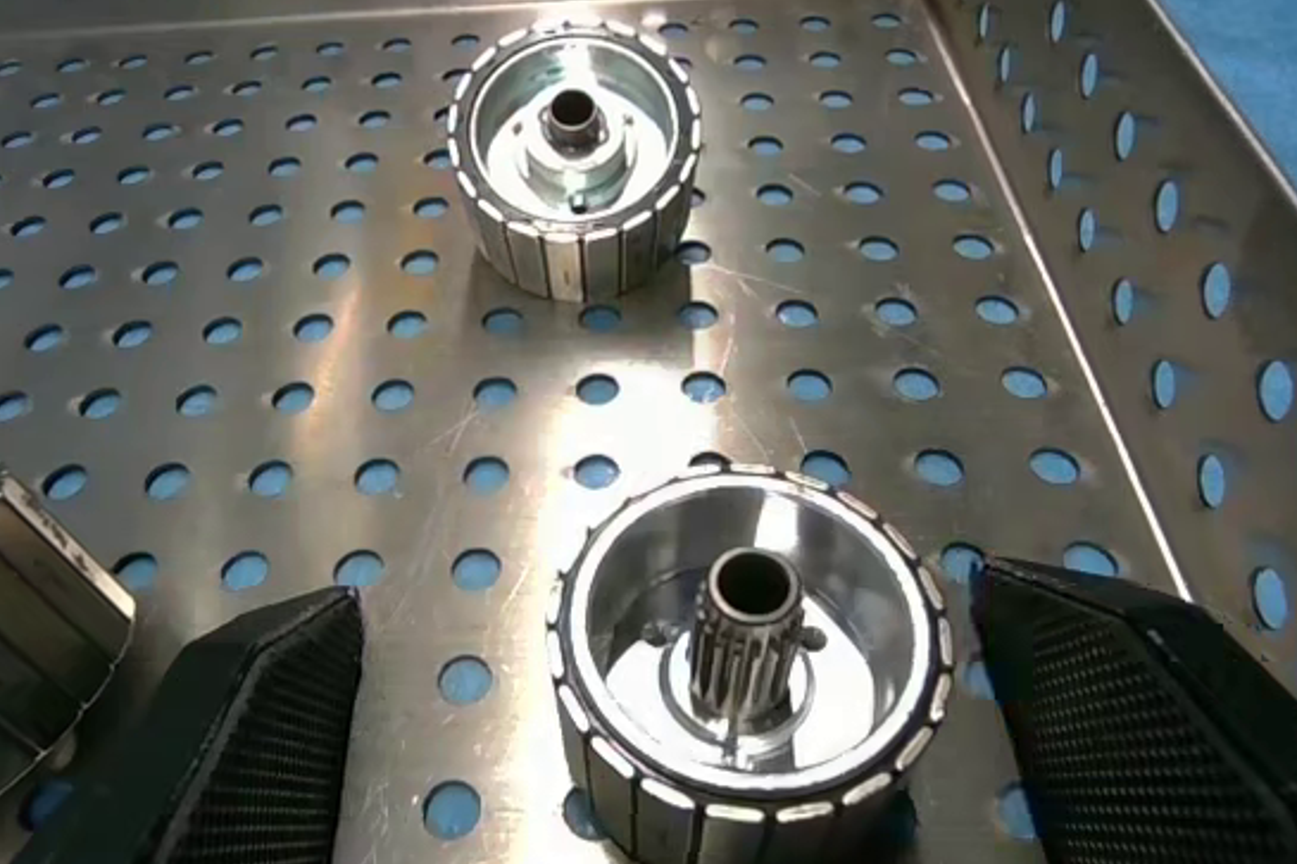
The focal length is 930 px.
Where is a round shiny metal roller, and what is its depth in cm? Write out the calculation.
Position in the image: (753, 636)
Opposite edges: (560, 705), (950, 643)
Span in the image = √((950 − 560)² + (705 − 643)²) = 395 px
True span ≈ 3.6 cm
Distance from the camera = focal length × true span / span in the image = 930 × 3.6 / 395 = 8.5 cm
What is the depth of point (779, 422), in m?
0.13
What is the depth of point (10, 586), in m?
0.10
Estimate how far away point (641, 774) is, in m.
0.08
